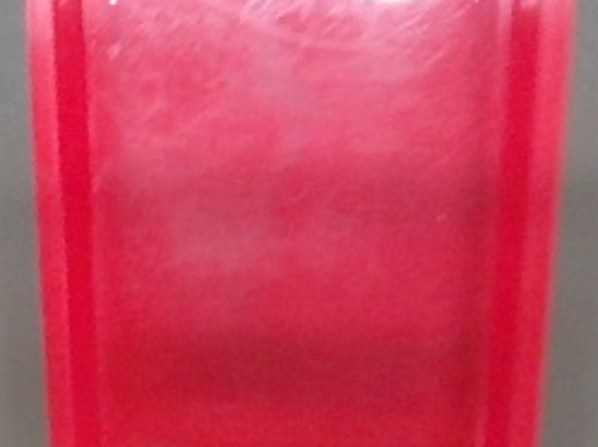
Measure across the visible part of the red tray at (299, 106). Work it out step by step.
Actual size ≈ 26.2 cm
Edges: (42, 224), (553, 224)
Apparent size = 553 − 42 = 511 px
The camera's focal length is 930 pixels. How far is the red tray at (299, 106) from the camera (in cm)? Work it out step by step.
Depth = focal length × actual size ÷ apparent size = 930 × 26.2 ÷ 511 = 47.7 cm
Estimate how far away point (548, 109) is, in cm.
45.5
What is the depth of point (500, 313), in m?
0.50
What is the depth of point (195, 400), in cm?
53.4
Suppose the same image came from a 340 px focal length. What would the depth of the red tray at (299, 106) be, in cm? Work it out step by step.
Depth = focal length × actual size ÷ apparent size = 340 × 26.2 ÷ 511 = 17.4 cm
